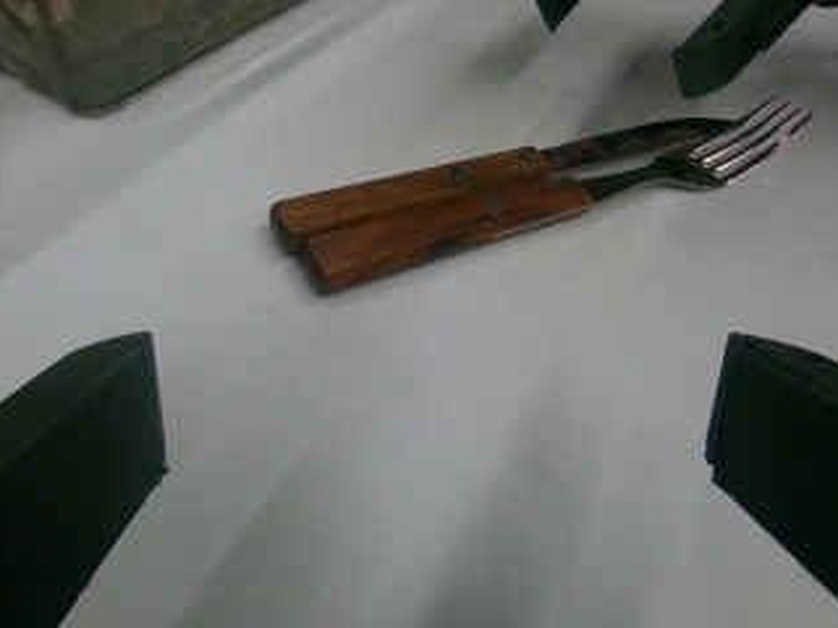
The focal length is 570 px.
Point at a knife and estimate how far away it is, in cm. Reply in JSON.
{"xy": [341, 208], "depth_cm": 16.8}
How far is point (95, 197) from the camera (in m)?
0.174
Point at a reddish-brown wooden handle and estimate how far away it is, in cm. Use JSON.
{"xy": [357, 255], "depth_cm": 15.8}
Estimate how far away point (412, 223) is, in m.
0.169
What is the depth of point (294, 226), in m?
0.160
